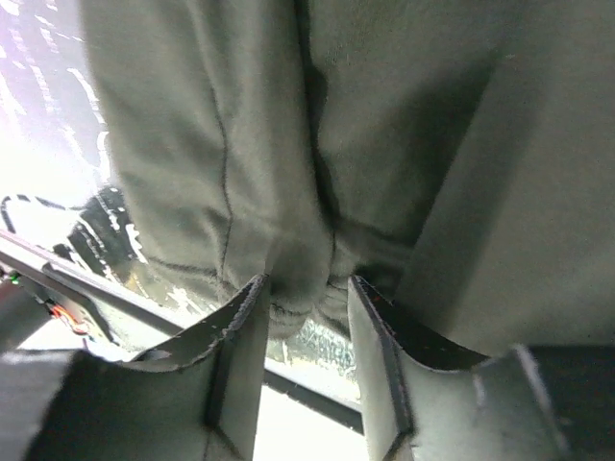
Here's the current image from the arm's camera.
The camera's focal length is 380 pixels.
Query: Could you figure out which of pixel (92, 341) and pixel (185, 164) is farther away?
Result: pixel (92, 341)
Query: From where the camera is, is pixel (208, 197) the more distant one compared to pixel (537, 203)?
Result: yep
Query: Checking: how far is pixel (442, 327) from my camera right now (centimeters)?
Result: 12.8 cm
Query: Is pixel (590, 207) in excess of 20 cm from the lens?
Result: nope
